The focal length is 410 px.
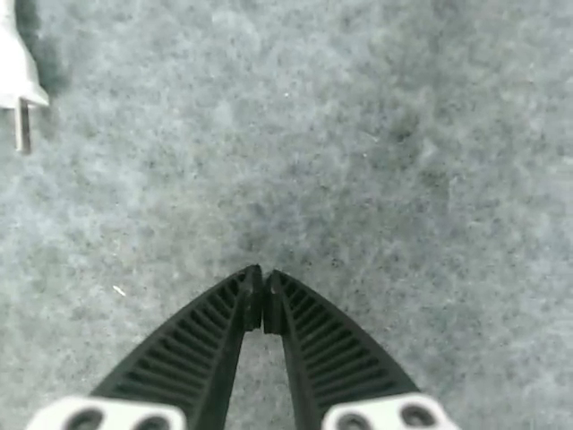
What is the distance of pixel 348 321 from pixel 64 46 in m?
0.12

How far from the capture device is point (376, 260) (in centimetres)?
12.7

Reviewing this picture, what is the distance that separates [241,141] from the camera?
12.5 centimetres

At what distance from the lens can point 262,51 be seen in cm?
12.4

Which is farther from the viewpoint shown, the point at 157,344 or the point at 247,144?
the point at 247,144

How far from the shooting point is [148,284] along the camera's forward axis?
12.8cm

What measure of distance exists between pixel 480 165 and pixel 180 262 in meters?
0.10

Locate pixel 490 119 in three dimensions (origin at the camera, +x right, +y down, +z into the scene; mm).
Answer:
(63, -28, 124)

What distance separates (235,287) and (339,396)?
0.04 meters

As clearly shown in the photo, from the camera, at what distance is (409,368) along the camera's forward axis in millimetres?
130

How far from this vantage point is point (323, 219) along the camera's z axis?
12.7 centimetres

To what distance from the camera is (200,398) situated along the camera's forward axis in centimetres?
7.9

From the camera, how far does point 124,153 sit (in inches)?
4.95

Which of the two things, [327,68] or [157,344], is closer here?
[157,344]

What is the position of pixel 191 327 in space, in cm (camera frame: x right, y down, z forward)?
(-2.2, 2.8, 9.7)

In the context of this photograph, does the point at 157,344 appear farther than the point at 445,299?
No

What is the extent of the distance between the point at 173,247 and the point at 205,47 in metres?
0.06

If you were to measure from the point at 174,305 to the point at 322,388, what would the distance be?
2.49 inches

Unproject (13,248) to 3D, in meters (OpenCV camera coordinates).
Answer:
(-0.084, 0.012, 0.128)

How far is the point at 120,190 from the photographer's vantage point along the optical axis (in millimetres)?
126
